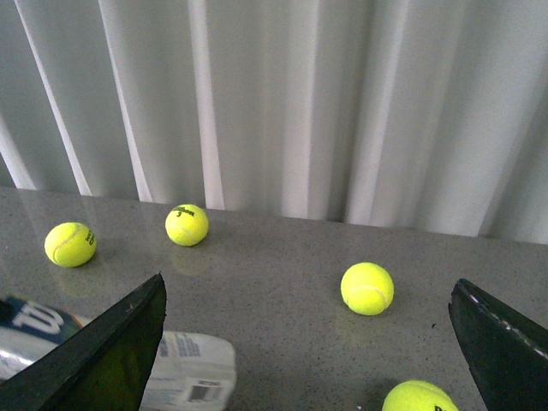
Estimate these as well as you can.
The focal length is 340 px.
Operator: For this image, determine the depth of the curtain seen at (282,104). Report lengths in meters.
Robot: 0.570
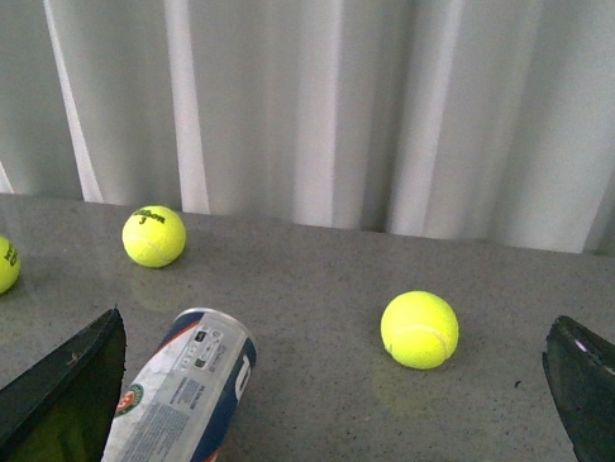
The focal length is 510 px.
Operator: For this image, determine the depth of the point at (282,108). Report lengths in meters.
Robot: 0.610
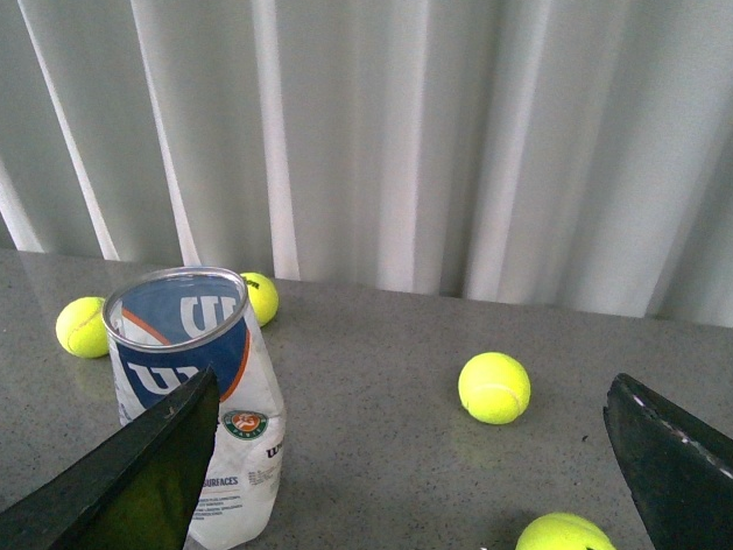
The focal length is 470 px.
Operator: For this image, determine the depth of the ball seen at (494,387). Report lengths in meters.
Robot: 0.423
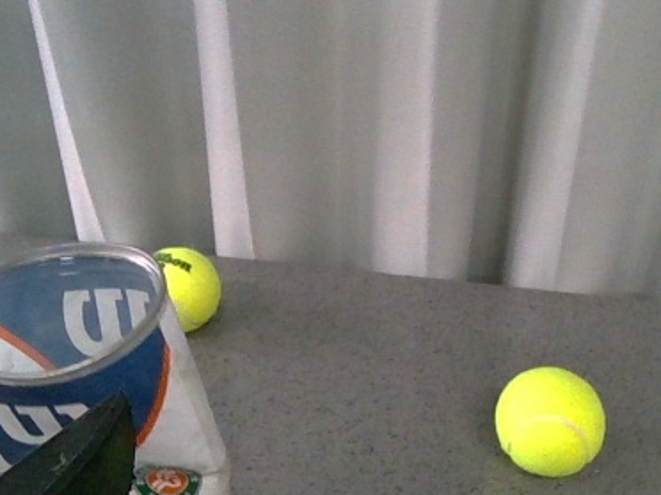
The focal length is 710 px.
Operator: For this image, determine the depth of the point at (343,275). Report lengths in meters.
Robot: 0.666
